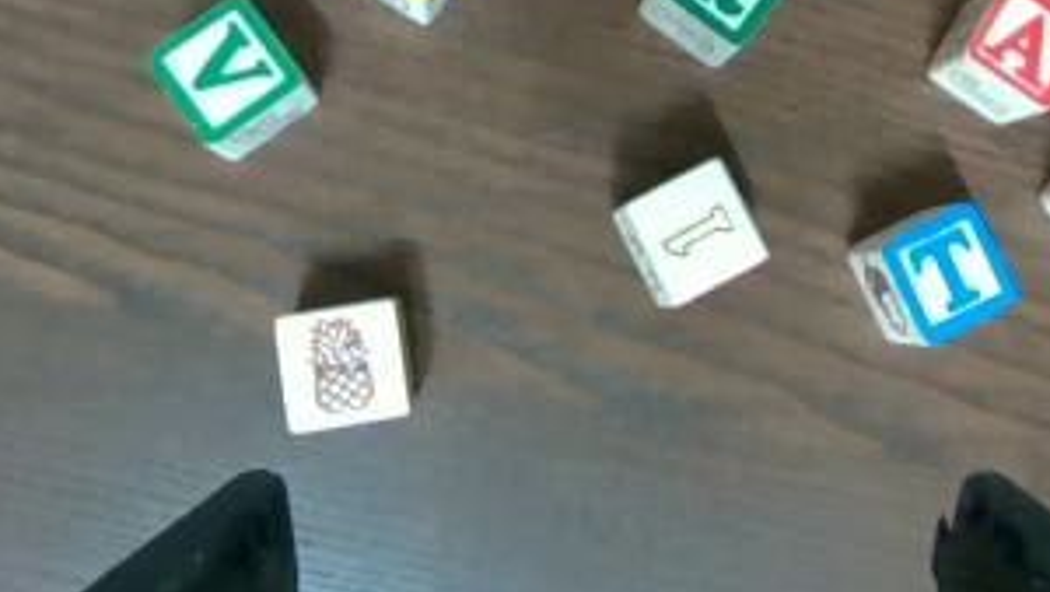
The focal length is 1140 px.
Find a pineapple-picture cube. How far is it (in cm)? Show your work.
Pixel: (341, 345)
Opposite edges: (280, 376), (408, 356)
Size in the image = sqrt((408 - 280)**2 + (376 - 356)**2) = 130 px
Physical size ~ 3.2 cm
Distance = focal length * physical size / size in the image = 1140 * 3.2 / 130 = 28.1 cm
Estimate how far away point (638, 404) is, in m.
0.323
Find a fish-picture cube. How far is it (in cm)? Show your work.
Pixel: (225, 68)
Opposite edges: (182, 116), (278, 46)
Size in the image = sqrt((278 - 182)**2 + (116 - 46)**2) = 119 px
Physical size ~ 3.0 cm
Distance = focal length * physical size / size in the image = 1140 * 3.0 / 119 = 28.7 cm
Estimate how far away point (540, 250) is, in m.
0.326
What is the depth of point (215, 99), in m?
0.292
